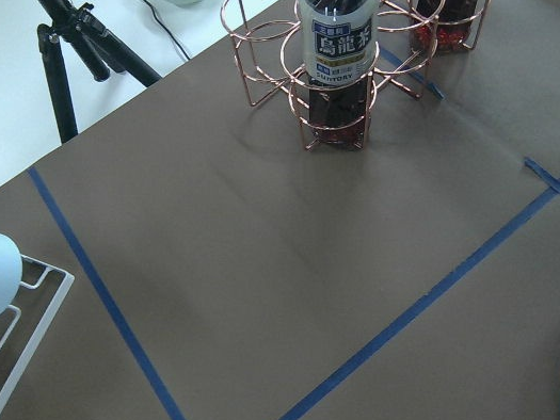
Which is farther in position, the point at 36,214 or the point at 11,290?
the point at 36,214

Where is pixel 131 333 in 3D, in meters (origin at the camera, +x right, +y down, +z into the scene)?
(-0.139, 0.116, 0.466)

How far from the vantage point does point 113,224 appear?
52.1 cm

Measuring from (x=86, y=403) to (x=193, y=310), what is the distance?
0.122 m

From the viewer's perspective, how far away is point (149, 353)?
0.455 metres

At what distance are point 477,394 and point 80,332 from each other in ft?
1.178

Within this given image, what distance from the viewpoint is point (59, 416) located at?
44.0 centimetres

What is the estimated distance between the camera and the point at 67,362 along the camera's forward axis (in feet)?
1.512

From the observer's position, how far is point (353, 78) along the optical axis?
44.2 cm

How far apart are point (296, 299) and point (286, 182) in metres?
0.124

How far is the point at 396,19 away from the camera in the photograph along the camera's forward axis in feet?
1.932

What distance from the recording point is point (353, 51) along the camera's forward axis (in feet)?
1.356

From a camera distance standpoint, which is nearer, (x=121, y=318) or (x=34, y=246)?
(x=121, y=318)

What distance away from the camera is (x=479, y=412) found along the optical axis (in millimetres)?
399

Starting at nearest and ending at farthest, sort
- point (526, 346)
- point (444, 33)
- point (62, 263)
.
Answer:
point (526, 346), point (62, 263), point (444, 33)

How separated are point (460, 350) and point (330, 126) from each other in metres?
0.241

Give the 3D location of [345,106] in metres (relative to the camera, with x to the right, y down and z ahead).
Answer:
(0.062, -0.099, 0.473)

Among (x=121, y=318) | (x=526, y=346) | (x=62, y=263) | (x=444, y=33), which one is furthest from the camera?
(x=444, y=33)

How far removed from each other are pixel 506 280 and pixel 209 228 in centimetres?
28.3

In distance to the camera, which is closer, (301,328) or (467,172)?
(301,328)

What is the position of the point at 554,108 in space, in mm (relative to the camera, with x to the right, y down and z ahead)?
(284, -106, 514)

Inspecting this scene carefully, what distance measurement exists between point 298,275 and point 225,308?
7.5 cm

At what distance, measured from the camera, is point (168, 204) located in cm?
52.3
